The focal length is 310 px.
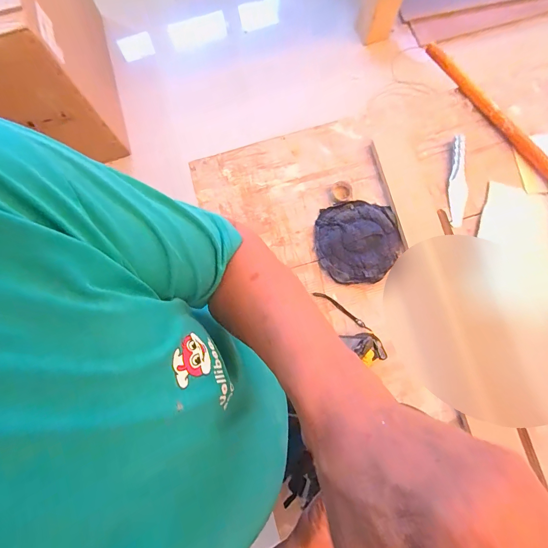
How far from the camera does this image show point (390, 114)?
694 mm

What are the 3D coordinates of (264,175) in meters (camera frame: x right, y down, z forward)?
(-0.020, -0.217, 0.673)

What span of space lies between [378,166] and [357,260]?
0.227 meters

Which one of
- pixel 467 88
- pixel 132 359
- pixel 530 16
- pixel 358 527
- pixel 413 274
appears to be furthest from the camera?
pixel 530 16

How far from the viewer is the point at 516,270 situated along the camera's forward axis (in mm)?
602

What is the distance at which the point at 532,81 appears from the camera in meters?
0.693

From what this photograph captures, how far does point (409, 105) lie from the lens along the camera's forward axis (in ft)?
2.303

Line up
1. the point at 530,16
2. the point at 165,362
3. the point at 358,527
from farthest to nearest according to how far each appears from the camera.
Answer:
the point at 530,16 > the point at 165,362 > the point at 358,527

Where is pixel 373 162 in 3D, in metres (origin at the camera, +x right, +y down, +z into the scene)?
(0.218, -0.244, 0.672)

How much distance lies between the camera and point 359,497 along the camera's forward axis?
0.421ft

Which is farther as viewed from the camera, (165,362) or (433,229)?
(433,229)

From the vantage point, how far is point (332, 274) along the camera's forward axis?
608 millimetres

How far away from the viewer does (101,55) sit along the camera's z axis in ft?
5.286

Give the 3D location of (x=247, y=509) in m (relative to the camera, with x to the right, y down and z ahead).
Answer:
(-0.025, 0.216, 0.282)

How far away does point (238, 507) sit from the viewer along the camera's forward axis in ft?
0.892

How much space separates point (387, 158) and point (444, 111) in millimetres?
189

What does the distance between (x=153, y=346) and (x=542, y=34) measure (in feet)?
8.324

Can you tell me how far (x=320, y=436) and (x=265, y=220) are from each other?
1.728 feet

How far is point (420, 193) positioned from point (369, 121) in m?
0.203

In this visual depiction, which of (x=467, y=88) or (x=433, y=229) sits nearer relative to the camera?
(x=433, y=229)

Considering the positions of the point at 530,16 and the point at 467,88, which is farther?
the point at 530,16

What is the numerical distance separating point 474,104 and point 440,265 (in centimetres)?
39.6

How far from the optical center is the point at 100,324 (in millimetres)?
157
